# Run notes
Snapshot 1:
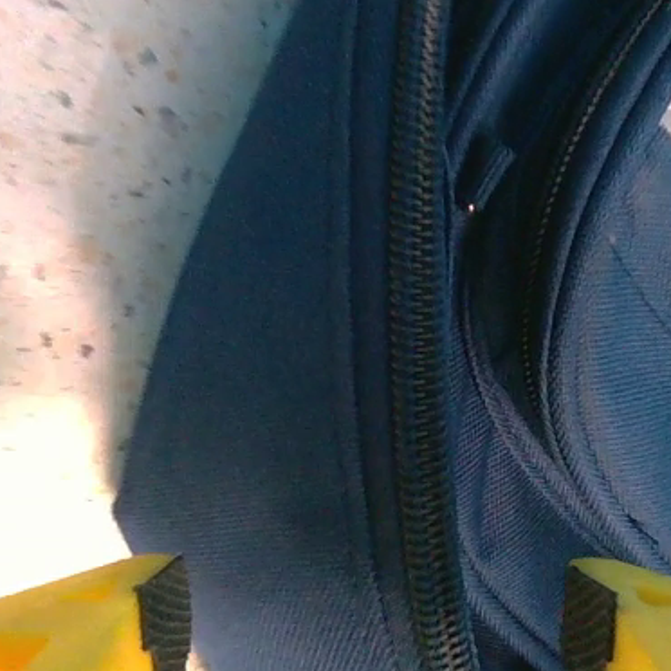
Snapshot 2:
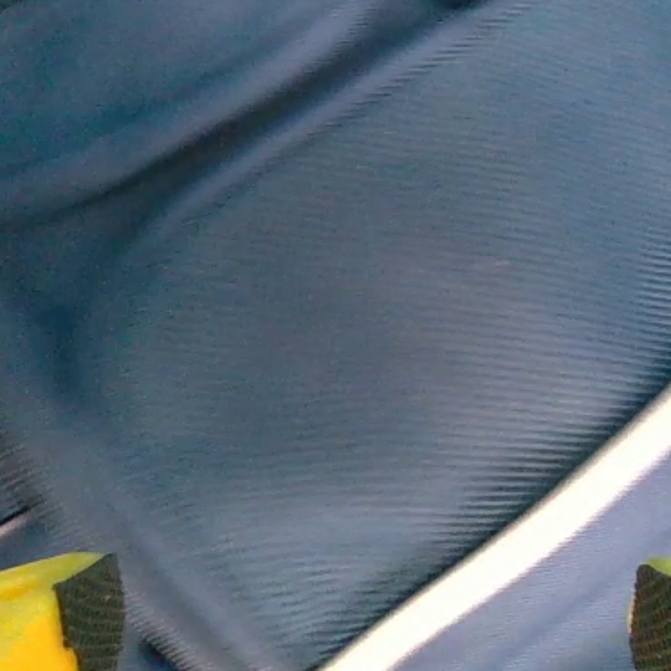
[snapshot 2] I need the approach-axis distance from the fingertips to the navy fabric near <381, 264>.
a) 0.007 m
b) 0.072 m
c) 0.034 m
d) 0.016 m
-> b
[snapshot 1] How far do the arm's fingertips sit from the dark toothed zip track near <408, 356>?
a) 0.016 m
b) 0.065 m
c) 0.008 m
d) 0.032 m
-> d
